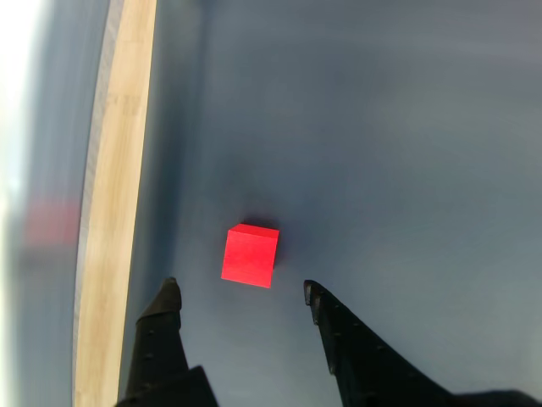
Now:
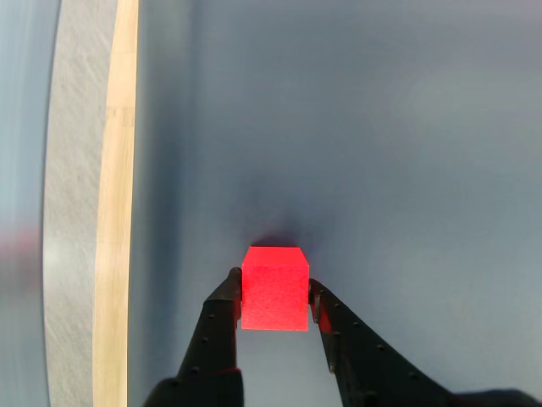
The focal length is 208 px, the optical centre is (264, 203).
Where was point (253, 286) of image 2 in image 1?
[234, 246]
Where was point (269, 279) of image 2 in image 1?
[247, 241]
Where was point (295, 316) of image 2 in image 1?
[265, 272]
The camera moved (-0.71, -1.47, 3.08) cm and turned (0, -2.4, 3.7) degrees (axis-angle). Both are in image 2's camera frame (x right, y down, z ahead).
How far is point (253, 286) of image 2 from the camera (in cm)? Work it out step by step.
Same point in image 1: (234, 246)
Lens distortion: small
With the camera's turn undone = (234, 246) rotated by (0, 2.4, -3.7) degrees = (246, 247)
Parallax in y = 247 - 286 = -39 px
Pixels from centre = 247 - 203 = 44 px
Depth = (focal length * move down - pixels from centre * move ahead) / parallax = (208 * (-1.47) - 44 * 3.08) / (-39) = (-305.76 - 135.52) / (-39) = -441.28 / (-39) = 11.3 cm
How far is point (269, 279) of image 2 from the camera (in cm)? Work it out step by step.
Same point in image 1: (247, 241)
Lens distortion: small
With the camera's turn undone = (247, 241) rotated by (0, 2.4, -3.7) degrees = (258, 242)
Parallax in y = 242 - 279 = -37 px
Pixels from centre = 242 - 203 = 39 px
Depth = (focal length * move down - pixels from centre * move ahead) / parallax = (208 * (-1.47) - 39 * 3.08) / (-37) = (-305.76 - 120.12) / (-37) = -425.88 / (-37) = 11.5 cm
